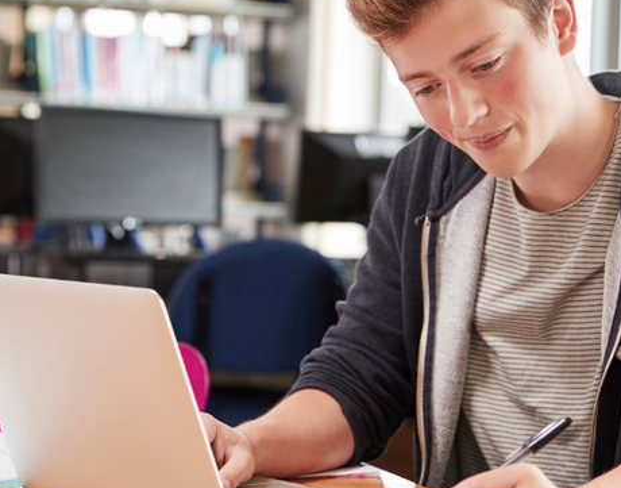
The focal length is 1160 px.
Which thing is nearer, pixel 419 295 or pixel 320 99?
pixel 419 295

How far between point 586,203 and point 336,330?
1.19 ft

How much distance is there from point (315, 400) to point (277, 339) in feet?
5.67

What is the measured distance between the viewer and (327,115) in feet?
16.4

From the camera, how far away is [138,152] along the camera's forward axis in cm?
416

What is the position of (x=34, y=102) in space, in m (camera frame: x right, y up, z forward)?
(-1.13, 0.58, 4.75)

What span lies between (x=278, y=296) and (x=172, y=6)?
2.23 m

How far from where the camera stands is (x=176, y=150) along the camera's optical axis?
14.0ft

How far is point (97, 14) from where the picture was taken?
498 centimetres

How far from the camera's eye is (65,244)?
14.9ft

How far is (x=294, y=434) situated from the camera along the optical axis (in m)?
1.27

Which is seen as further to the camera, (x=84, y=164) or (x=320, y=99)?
(x=320, y=99)

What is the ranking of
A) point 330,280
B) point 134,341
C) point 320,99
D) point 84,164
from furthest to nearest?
point 320,99 > point 84,164 > point 330,280 > point 134,341

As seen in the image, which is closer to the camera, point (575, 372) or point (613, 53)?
point (575, 372)

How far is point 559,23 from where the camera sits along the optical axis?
1.33m

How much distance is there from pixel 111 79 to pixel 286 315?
2.10m

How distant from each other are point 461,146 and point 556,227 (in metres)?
0.19

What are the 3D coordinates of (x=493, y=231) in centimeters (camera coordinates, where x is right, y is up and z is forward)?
(24, 2, 150)

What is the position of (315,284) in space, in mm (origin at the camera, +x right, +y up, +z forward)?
(13, -108, 3081)

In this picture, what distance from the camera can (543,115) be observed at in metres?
1.28

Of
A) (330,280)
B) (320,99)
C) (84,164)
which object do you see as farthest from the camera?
(320,99)

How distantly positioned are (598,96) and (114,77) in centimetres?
363

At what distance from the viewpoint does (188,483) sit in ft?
3.03
